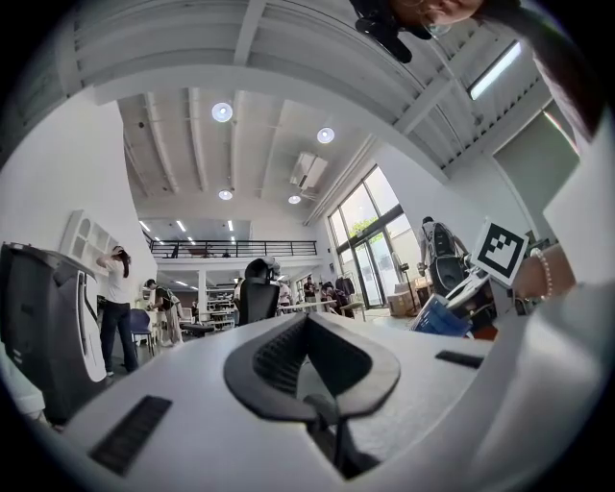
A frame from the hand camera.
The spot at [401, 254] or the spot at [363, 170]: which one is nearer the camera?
The closer one is the spot at [401, 254].
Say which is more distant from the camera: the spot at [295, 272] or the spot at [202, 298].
The spot at [295, 272] is deeper.
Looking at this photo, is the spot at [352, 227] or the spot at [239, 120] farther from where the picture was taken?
I think the spot at [352, 227].
